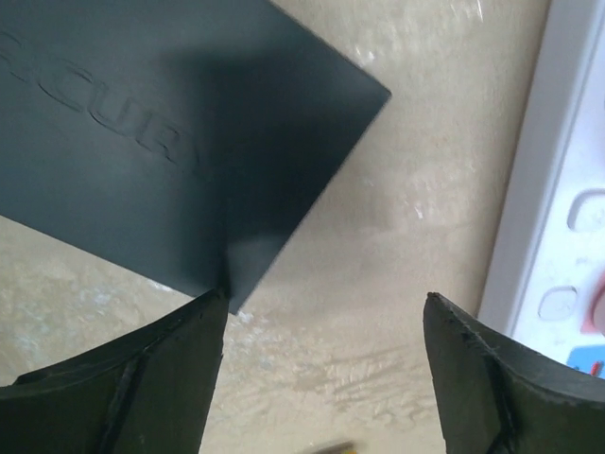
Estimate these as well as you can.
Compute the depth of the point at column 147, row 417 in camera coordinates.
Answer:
88 millimetres
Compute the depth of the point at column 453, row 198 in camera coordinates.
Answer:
164 millimetres
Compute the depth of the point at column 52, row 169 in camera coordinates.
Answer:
130 millimetres
